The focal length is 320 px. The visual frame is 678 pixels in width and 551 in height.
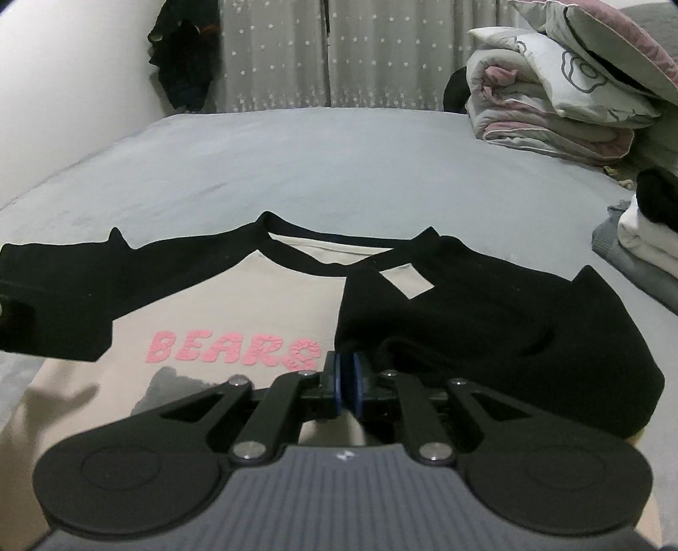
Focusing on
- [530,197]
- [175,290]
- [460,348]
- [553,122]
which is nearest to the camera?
[460,348]

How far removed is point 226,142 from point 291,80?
164.1cm

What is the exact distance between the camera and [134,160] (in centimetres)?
67.4

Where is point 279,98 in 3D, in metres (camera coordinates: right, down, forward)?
(-0.437, -1.290, 2.034)

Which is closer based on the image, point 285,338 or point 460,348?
point 460,348

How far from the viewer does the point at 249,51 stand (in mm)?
1833

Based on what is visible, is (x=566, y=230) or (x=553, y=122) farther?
(x=553, y=122)

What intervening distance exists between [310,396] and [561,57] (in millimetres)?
875

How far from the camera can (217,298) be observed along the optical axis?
0.21 m

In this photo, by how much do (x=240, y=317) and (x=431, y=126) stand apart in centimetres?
84.5

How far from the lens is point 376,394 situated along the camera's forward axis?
8.9 centimetres

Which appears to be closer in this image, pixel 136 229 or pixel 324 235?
pixel 324 235

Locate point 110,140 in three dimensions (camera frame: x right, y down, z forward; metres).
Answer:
(-1.448, -0.864, 1.505)

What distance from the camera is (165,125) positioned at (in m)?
1.19

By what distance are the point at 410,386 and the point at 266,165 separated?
476mm

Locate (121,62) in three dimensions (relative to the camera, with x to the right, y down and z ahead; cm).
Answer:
(-144.0, -141.9, 137.3)

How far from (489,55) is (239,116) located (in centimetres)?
95.2

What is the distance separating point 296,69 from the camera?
1.90 m

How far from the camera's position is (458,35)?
1564mm

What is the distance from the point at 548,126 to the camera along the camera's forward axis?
0.61 meters

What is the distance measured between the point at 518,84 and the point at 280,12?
1.91 meters

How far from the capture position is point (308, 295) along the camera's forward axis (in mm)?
214

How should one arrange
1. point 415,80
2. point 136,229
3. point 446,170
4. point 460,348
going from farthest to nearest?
point 415,80 → point 446,170 → point 136,229 → point 460,348
